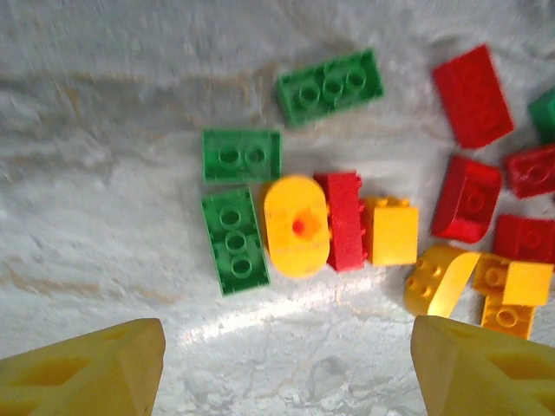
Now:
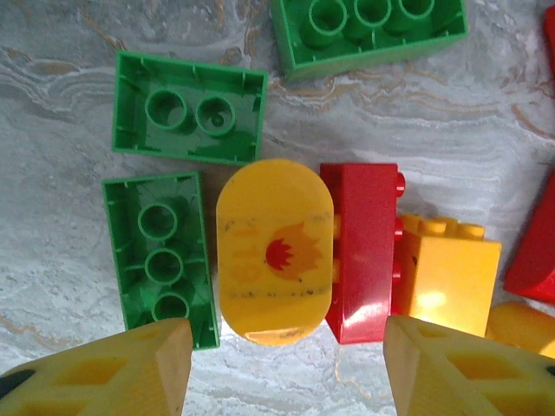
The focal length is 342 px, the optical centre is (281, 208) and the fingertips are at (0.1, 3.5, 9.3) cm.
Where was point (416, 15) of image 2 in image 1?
[357, 85]
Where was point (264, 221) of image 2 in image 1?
[289, 209]
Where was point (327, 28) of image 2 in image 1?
[309, 99]
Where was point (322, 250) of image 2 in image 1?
[321, 222]
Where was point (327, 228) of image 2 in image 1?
[322, 209]
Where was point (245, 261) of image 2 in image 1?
[282, 233]
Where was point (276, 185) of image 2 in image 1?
[294, 189]
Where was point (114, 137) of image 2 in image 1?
[204, 175]
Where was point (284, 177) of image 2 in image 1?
[297, 184]
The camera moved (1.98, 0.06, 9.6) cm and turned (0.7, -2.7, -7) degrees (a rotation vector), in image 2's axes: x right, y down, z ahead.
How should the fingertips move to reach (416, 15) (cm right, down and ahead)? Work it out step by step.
Match in image 1: (357, 85)
Lens distortion: small
Corrected for the turn = (357, 85) rotated by (-0.7, 2.7, 7) degrees = (388, 99)
Parallax in y = 99 − 15 = 84 px
Pixels from centre = 99 − 208 = -109 px
Depth = (focal length × move down − pixels from centre × move ahead) / parallax = (342 × 0.06 − (-109) × 9.6) / 84 = (20.52 − (-1046.4)) / 84 = 1066.92 / 84 = 12.7 cm
Right of the camera ≈ 5.1 cm
Down from the camera ≈ -7.3 cm
Offset = (right, down, depth) − fingertips = (5.1, -7.3, 12.7) − (0.1, 3.5, 9.3) = (5.0, -10.8, 3.4) cm
Between the fingers? no
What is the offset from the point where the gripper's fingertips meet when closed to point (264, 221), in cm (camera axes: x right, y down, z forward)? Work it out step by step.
Match in image 1: (289, 209)
Lens distortion: small
Corrected for the turn = (289, 209) rotated by (-0.7, 2.7, 7) degrees = (305, 215)
Parallax in x = 305 − 264 = 41 px
Pixels from centre = 305 − 281 = 24 px
Depth = (focal length × move right − pixels from centre × move ahead) / parallax = (342 × 1.98 − 24 × 9.6) / 41 = (677.16 − 230.4) / 41 = 446.76 / 41 = 10.9 cm
Right of the camera = (x − centre x) × depth / focal length = (264 − 281) × 10.9 / 342 = -0.5 cm
Down from the camera = (y − centre y) × depth / focal length = (221 − 208) × 10.9 / 342 = 0.4 cm
Offset = (right, down, depth) − fingertips = (-0.5, 0.4, 10.9) − (0.1, 3.5, 9.3) = (-0.6, -3.1, 1.6) cm
Between the fingers? no
